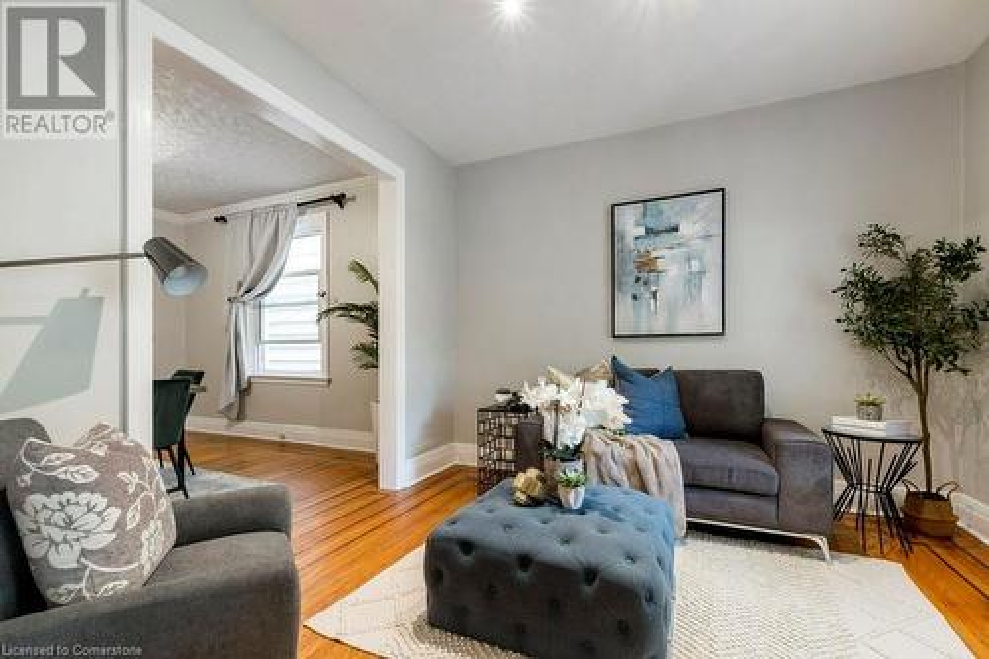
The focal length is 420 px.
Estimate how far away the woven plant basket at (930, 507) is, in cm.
226.3
